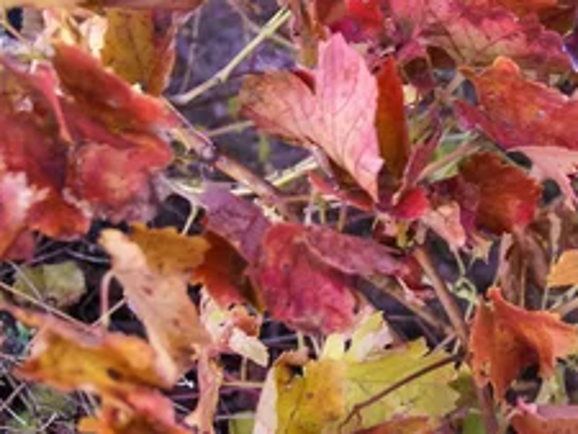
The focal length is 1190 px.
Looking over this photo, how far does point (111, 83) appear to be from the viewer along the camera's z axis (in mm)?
553

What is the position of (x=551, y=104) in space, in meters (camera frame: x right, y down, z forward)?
(0.15, -0.07, 0.67)

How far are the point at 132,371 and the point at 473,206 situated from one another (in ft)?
0.91

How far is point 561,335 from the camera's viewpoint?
2.21 ft

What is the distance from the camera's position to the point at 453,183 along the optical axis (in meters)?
0.72

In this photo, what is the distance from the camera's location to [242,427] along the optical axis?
1.06m

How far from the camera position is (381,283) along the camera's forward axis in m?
0.76

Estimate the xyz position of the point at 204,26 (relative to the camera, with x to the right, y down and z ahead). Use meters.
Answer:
(-0.12, -0.27, 1.71)

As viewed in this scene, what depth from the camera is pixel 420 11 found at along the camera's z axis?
70cm

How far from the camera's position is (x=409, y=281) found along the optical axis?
71 centimetres

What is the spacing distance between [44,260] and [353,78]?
723 mm

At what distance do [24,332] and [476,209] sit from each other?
55cm

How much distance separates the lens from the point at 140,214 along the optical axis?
592 millimetres

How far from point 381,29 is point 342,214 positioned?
12 cm

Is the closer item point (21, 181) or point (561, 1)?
point (21, 181)

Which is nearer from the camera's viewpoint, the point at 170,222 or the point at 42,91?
the point at 42,91

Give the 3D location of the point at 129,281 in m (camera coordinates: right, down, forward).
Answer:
(-0.07, 0.03, 0.55)

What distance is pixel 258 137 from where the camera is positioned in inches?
60.1

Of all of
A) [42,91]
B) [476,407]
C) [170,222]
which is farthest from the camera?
[170,222]

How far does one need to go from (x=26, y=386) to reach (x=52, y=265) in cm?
18

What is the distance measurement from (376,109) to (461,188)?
138 mm

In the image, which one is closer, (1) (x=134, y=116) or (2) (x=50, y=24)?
(1) (x=134, y=116)

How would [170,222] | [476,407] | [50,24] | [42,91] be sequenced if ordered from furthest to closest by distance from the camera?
[170,222] → [476,407] → [50,24] → [42,91]
